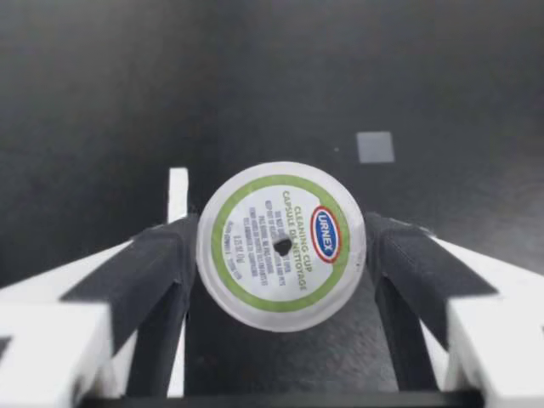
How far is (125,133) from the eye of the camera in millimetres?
286

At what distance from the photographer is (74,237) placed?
265 millimetres

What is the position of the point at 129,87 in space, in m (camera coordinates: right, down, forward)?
(-0.087, -0.061, 0.295)

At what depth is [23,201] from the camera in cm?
26.9

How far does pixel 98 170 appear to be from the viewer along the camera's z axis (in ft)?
0.910

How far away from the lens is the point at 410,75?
309 millimetres

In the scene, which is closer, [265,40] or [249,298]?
[249,298]

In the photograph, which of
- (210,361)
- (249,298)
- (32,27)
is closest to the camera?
(249,298)

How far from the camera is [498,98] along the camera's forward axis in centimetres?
30.8

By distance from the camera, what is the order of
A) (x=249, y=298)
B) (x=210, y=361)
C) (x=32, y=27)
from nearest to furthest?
(x=249, y=298), (x=210, y=361), (x=32, y=27)

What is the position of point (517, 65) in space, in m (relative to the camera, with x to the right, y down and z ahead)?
(0.133, -0.079, 0.316)

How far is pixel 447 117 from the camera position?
301 millimetres

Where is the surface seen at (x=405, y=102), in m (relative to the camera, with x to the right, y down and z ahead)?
(0.065, -0.055, 0.303)

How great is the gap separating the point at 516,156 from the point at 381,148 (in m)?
0.075

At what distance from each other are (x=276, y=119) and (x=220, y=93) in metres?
0.034

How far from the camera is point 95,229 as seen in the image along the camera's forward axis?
0.875 ft

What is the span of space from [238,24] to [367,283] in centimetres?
16.5

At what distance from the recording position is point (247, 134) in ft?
0.952

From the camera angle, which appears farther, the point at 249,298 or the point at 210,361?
the point at 210,361

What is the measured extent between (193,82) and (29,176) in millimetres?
98

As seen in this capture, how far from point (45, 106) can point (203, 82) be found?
84 millimetres

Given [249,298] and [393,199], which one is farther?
[393,199]

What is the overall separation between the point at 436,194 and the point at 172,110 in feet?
0.483
